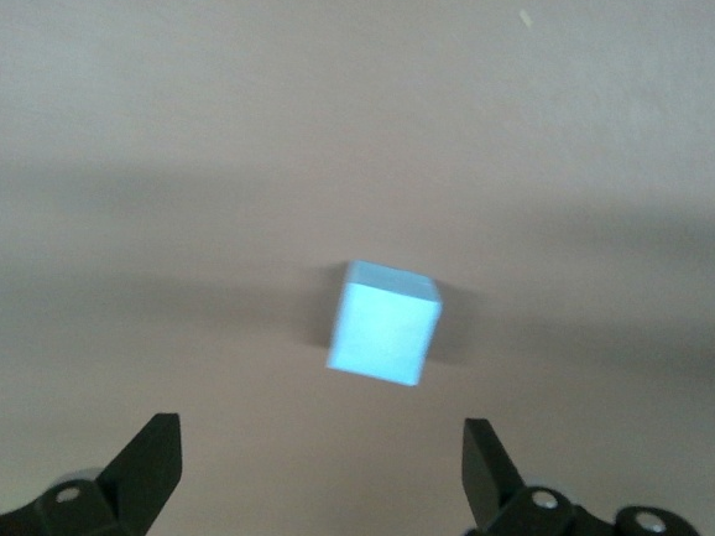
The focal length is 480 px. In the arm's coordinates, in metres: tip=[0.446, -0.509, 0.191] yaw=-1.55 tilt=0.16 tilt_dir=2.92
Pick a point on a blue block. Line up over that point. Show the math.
Blue block: pixel (389, 311)
Where the gripper would land: (343, 313)
Gap right in the image ~ 0.028 m
Gap up in the image ~ 0.000 m
Image right, in the arm's axes = (cos(yaw), sin(yaw)) = (cos(-1.55), sin(-1.55)) = (0.021, -1.000)
Image up, in the arm's axes = (-sin(yaw), cos(yaw)) = (1.000, 0.021)
Move = gap right * image right + gap up * image up = 0.028 * (0.021, -1.000) + 0.000 * (1.000, 0.021) = (0.001, -0.028) m
Target = tip + move = (0.446, -0.509) + (0.001, -0.028) = (0.447, -0.537) m
Length of the move = sqrt(0.001**2 + (-0.028)**2) = 0.028 m
Lined up already (within 0.02 m)? 0.028 >= 0.02, so no
